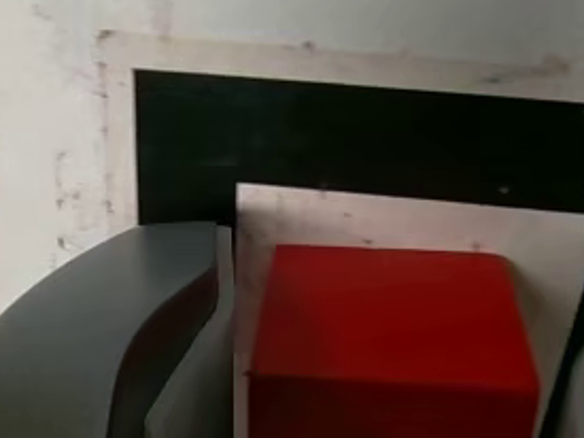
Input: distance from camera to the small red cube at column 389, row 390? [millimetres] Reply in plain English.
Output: Seen from the camera, the small red cube at column 389, row 390 lies at a depth of 113 mm.
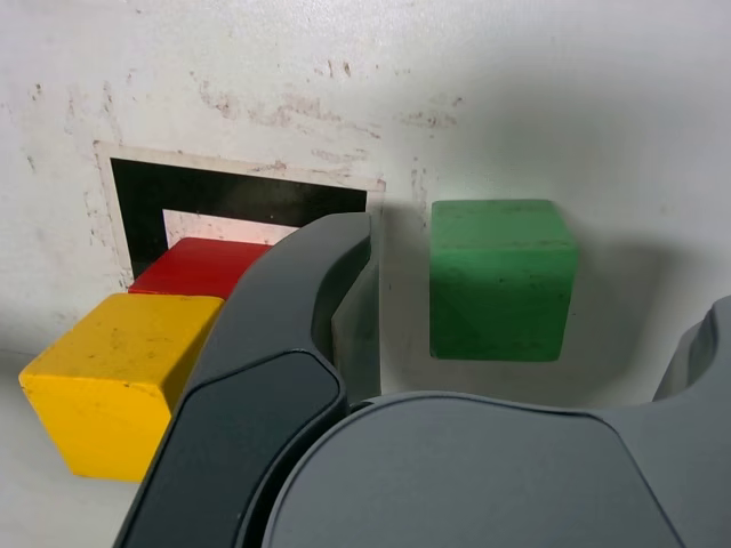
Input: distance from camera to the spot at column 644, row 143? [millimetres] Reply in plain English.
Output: Seen from the camera, the spot at column 644, row 143 lies at a depth of 141 mm.
